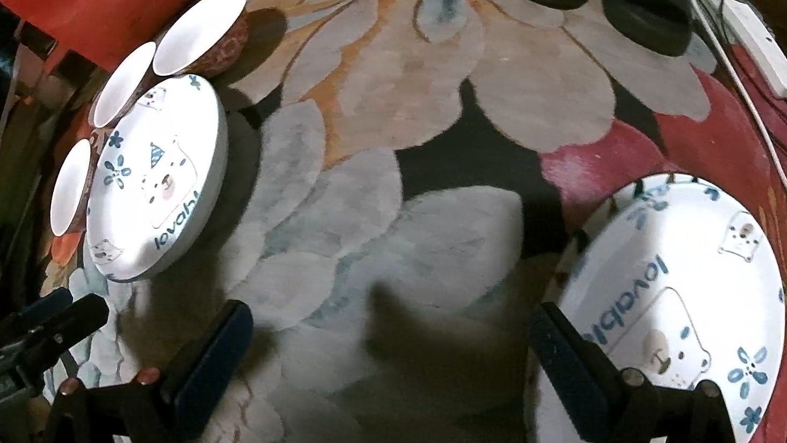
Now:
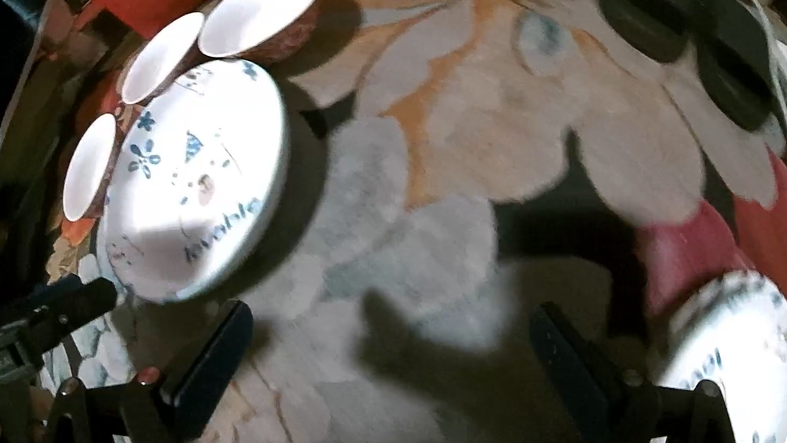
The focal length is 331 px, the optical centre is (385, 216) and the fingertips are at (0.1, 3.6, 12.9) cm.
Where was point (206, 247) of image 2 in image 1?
[171, 233]
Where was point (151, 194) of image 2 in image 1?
[125, 200]
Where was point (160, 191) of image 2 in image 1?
[132, 197]
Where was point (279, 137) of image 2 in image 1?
[216, 128]
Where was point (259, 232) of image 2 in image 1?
[207, 212]
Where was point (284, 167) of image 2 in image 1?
[222, 152]
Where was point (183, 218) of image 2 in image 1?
[152, 214]
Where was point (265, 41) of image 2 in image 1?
[202, 56]
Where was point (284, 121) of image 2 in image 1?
[221, 119]
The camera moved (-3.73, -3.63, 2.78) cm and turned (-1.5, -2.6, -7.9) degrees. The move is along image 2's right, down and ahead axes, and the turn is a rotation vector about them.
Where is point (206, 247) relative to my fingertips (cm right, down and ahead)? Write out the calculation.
In image 1: (171, 233)
Lens distortion: too large to triangulate
Depth by eye ≈ 20.1 cm
Right of the camera ≈ -12.2 cm
Down from the camera ≈ 2.1 cm
From the fingertips = (right, down, depth) − fingertips = (-12.2, 2.1, 20.1) − (0.1, 3.6, 12.9) = (-12.3, -1.5, 7.2) cm
If I closed now, would that point be between the fingertips? no
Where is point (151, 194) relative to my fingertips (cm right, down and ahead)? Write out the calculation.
In image 1: (125, 200)
Lens distortion: too large to triangulate
Depth by eye ≈ 23.0 cm
Right of the camera ≈ -19.9 cm
Down from the camera ≈ -1.9 cm
From the fingertips = (right, down, depth) − fingertips = (-19.9, -1.9, 23.0) − (0.1, 3.6, 12.9) = (-20.0, -5.5, 10.1) cm
If I closed now, would that point be between the fingertips? no
